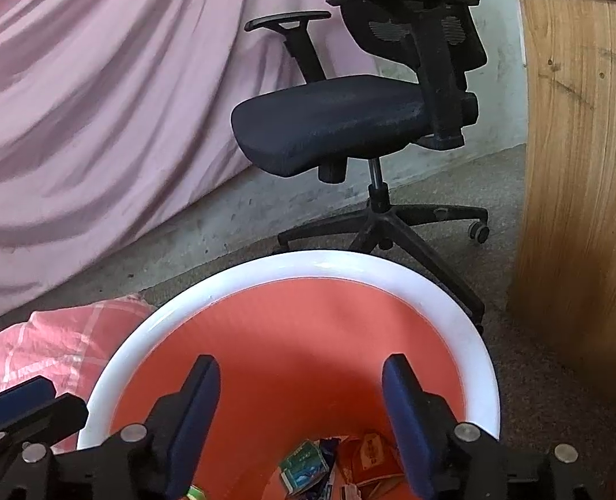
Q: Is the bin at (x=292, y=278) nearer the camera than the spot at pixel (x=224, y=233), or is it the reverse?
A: bin at (x=292, y=278)
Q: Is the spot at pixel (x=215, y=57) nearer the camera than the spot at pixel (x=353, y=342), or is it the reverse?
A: spot at pixel (x=353, y=342)
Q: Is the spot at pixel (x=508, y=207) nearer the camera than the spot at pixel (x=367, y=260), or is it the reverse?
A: spot at pixel (x=367, y=260)
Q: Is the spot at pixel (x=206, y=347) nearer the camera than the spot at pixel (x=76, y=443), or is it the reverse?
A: spot at pixel (x=76, y=443)
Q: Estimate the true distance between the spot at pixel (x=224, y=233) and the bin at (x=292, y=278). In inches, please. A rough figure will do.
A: 37
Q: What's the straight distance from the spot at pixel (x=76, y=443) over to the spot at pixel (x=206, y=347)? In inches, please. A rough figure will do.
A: 6
